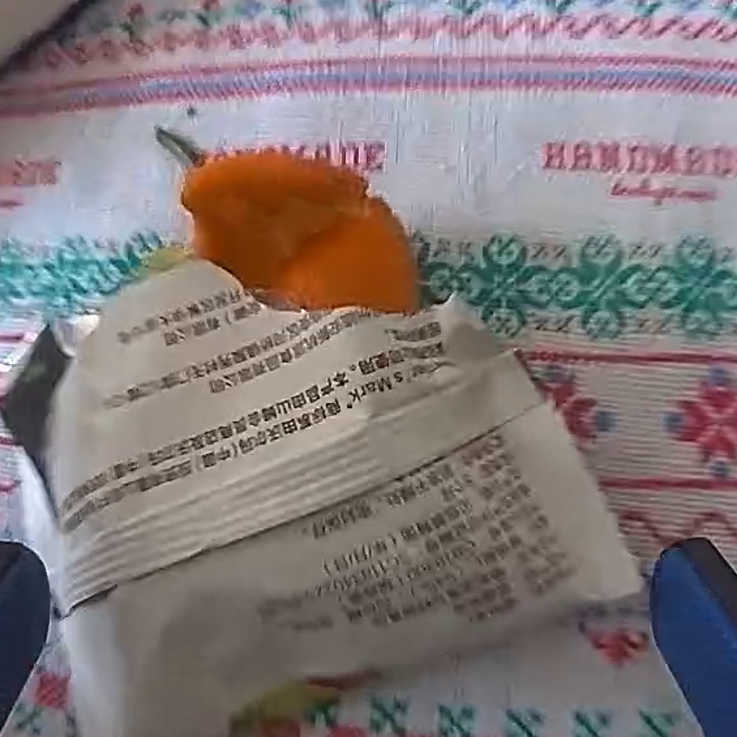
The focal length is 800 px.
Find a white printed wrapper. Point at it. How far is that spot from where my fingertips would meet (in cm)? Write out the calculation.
Where the fingertips would meet: at (359, 551), depth ≈ 12.9 cm
White printed wrapper: at (278, 497), depth ≈ 10.8 cm
Forward = object depth - fingertip depth = 10.8 - 12.9 = -2.1 cm
Right of the fingertips ≈ -1.1 cm
Down from the fingertips ≈ -1.4 cm
Straight-line distance = √(forward² + right² + down²) = √((-2.1)² + (-1.1)² + (-1.4)²) = 2.8 cm
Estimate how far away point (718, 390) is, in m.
0.123
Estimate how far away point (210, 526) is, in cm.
10.9
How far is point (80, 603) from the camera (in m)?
0.113
